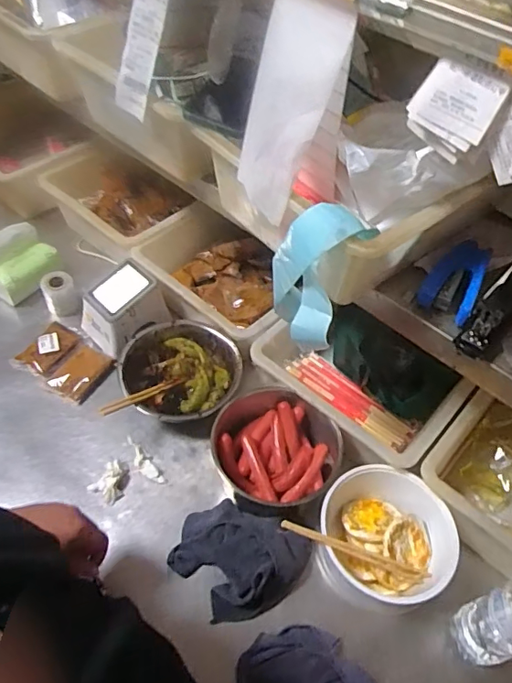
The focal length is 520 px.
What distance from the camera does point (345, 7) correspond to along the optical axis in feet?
1.353

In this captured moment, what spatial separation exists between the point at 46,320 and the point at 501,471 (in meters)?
0.785

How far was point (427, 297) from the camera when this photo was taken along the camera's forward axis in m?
0.562

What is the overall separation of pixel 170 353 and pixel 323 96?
1.626 ft

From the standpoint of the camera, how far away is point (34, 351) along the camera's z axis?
848 millimetres

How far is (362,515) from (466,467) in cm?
19.7

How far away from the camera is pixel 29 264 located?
917 mm

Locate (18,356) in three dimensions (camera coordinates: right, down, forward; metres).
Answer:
(-0.387, 0.025, 0.846)

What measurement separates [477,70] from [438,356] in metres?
0.292

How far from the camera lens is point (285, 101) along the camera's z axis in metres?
0.472

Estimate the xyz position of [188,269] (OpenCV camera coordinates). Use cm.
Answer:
(-12.2, -13.1, 94.2)

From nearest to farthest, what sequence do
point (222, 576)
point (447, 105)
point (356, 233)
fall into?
point (447, 105) → point (356, 233) → point (222, 576)

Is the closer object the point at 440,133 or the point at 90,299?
the point at 440,133

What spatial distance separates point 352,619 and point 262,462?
0.225 meters

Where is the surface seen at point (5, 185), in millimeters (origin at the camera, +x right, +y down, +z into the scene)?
(-498, -310, 1031)

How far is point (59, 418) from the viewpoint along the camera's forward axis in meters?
0.804

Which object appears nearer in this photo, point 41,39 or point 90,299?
point 41,39

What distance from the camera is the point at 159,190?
43.69 inches

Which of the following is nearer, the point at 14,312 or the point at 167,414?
the point at 167,414

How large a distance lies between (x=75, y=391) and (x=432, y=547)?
56.9cm

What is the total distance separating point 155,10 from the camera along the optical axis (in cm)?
55.5

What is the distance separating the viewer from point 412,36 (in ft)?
1.293

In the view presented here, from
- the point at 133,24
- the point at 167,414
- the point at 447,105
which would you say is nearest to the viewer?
the point at 447,105
